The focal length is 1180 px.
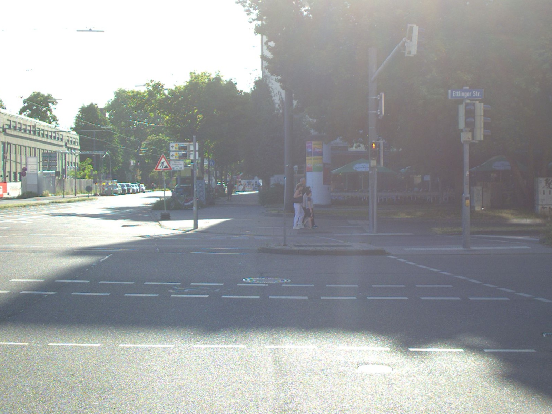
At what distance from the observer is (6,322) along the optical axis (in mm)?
13212

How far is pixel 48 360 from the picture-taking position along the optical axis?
10439 millimetres

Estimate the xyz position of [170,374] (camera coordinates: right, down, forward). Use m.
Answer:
(-0.87, 1.37, 9.77)

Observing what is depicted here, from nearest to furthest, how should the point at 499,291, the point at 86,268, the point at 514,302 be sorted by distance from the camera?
the point at 514,302 → the point at 499,291 → the point at 86,268

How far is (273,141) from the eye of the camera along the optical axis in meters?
73.4

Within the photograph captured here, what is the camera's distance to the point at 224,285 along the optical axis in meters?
18.2

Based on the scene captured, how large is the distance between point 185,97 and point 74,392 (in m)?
68.0

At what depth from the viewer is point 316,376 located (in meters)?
9.87

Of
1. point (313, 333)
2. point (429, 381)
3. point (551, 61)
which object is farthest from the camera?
point (551, 61)

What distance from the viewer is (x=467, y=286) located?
18.3 m

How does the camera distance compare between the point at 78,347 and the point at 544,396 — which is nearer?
the point at 544,396

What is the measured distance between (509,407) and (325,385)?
1539 mm

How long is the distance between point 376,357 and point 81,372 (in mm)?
2817

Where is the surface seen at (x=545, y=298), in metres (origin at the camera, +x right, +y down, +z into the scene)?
(3.78, 1.28, 16.55)

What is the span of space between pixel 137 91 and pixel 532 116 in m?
39.6

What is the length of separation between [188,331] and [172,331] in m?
0.18

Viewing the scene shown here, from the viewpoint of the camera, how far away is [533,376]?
1008cm

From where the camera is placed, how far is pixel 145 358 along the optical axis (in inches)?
421

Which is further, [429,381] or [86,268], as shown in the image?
[86,268]

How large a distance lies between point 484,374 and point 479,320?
4087 millimetres

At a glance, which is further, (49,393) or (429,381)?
(429,381)

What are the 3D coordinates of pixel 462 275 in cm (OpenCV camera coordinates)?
(315, 115, 2002)

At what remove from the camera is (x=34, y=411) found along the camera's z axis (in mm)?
8218
